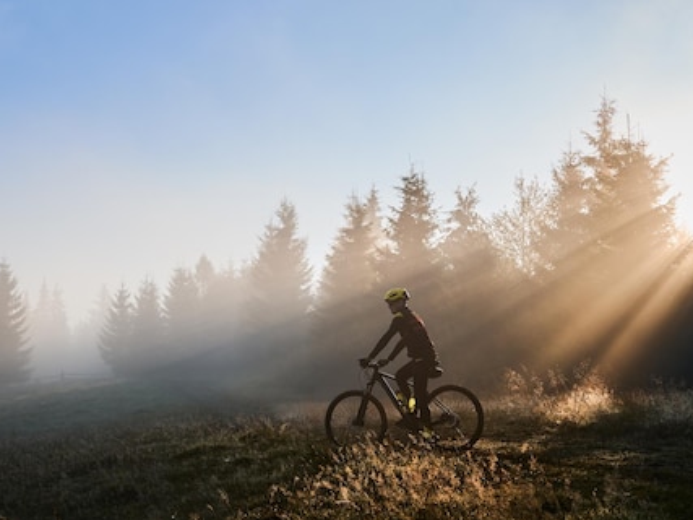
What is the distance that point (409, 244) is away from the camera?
35.0 meters

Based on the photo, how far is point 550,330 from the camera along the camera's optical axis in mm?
26181

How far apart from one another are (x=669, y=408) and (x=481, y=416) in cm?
523

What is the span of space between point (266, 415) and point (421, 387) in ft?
42.5

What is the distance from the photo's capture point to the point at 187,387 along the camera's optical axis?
48.3 meters

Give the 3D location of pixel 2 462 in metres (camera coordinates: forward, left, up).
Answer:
(14.31, 9.05, -5.32)

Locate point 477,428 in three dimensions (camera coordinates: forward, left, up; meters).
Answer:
(10.08, -2.25, -2.90)

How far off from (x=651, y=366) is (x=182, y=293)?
2244 inches

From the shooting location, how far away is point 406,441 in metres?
10.7

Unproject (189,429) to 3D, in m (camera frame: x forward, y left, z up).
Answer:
(16.47, 4.65, -5.00)

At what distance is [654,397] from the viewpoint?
15.3 m

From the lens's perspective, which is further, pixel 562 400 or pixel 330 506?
pixel 562 400

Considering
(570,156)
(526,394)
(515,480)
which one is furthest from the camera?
(570,156)

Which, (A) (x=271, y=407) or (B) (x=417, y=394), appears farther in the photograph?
(A) (x=271, y=407)

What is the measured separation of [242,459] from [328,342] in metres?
24.8

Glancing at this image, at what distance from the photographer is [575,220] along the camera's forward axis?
2999 centimetres

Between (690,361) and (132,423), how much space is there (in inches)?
882

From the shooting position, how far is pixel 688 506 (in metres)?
6.49

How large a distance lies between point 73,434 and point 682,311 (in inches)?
934

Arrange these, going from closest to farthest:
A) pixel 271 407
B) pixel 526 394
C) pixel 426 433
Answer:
pixel 426 433 < pixel 526 394 < pixel 271 407

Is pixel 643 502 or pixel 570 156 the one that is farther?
pixel 570 156

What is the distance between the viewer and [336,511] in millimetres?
6788

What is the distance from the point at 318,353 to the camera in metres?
36.3
